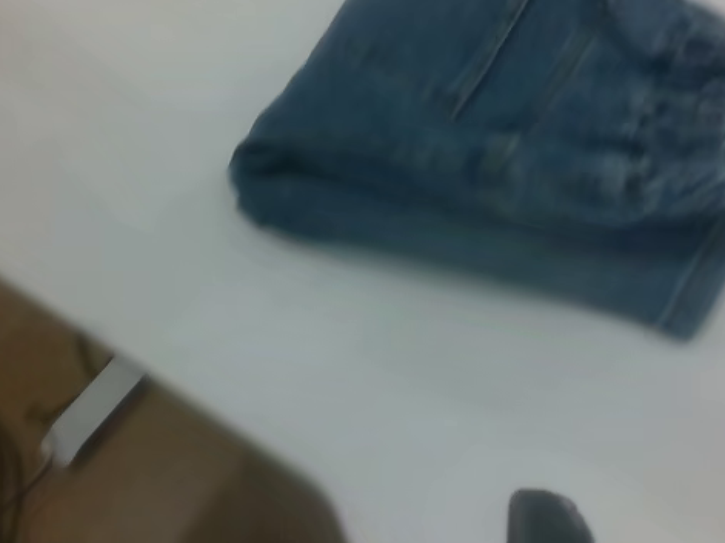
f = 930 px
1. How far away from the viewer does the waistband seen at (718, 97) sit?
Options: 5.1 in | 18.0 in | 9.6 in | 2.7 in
18.0 in
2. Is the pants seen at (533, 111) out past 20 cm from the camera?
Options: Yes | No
Yes
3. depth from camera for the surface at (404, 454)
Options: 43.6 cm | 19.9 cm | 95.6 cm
43.6 cm
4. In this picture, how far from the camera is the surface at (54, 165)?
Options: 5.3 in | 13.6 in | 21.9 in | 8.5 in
21.9 in
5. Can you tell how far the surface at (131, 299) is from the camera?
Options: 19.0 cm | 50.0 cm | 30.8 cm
50.0 cm
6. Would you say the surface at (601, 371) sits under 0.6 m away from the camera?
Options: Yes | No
Yes
